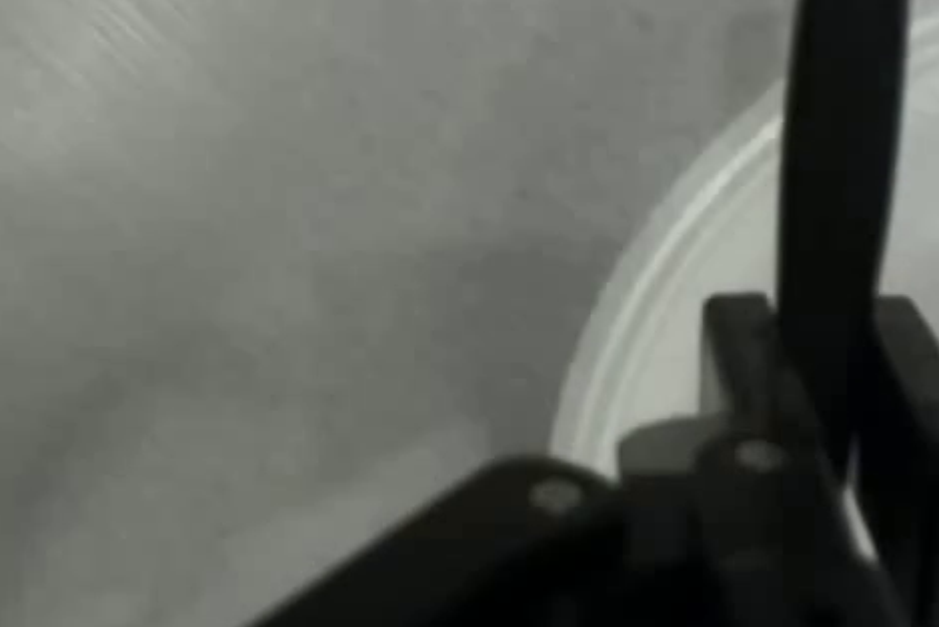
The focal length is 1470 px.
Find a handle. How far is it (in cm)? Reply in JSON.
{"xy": [841, 63], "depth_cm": 13.8}
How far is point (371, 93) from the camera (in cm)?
26.1
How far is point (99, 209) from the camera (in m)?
0.28
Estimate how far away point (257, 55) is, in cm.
26.4
